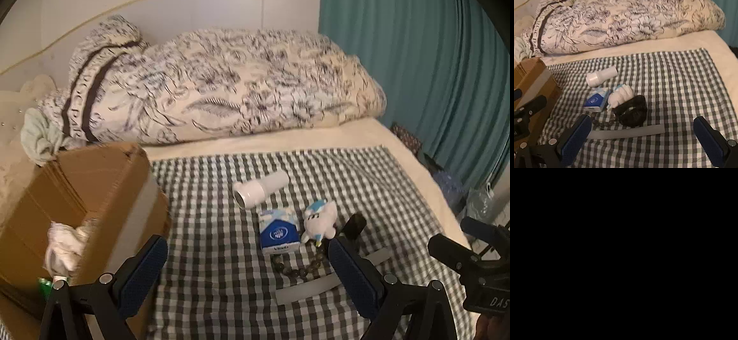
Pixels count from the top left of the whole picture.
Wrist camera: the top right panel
Prompt: Which one is deeper in the image, the blue tissue pack at (596, 101) or the checked cloth at (683, 74)?
Response: the checked cloth

Prompt: What's the grasp width for the white bottle at (601, 75)?
Response: 3.7 cm

Prompt: which of the small white plush toy at (621, 96) and the white bottle at (601, 75) does the camera see from farther away
Response: the white bottle

Prompt: the depth at the long pale strip at (627, 132)?
Response: 24.8 cm

